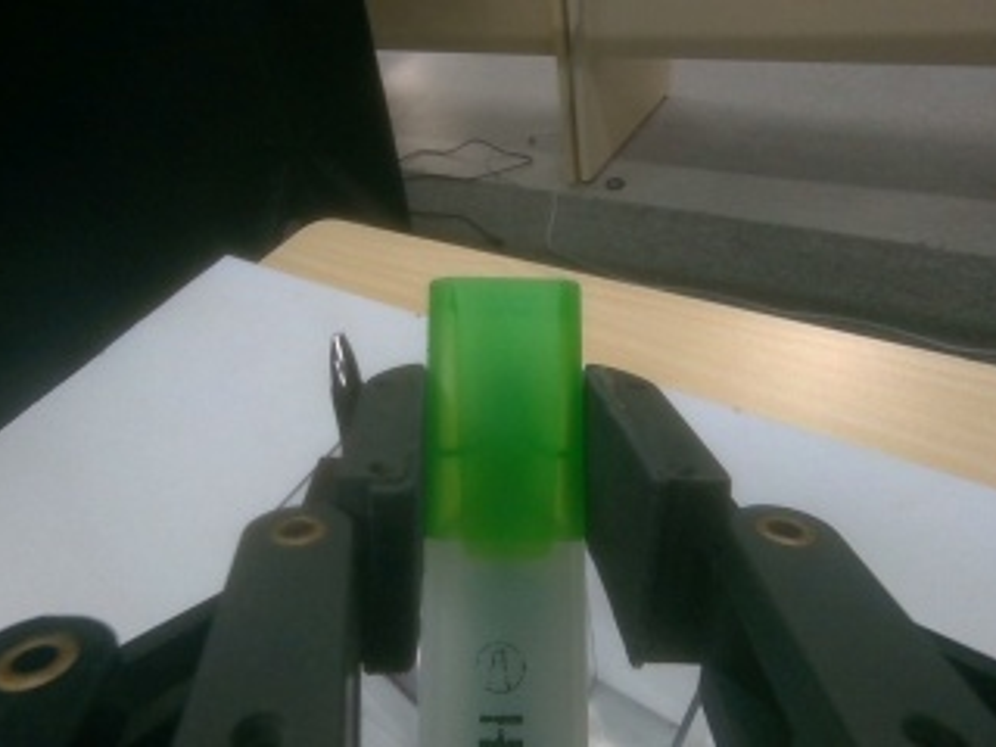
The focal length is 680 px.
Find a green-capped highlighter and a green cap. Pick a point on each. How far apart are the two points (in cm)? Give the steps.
Green-capped highlighter: at (502, 673), depth ~ 7.9 cm
Green cap: at (505, 322), depth ~ 8.6 cm
Offset in the image plane ~ 4.2 cm
Depth offset = 8.6 - 7.9 = 0.7 cm
Total distance = sqrt(offset in the image plane**2 + depth offset**2) = sqrt(4.2**2 + 0.7**2) = 4.3 cm
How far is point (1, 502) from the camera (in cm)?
38.8
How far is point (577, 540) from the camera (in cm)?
8.9
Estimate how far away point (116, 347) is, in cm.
47.9
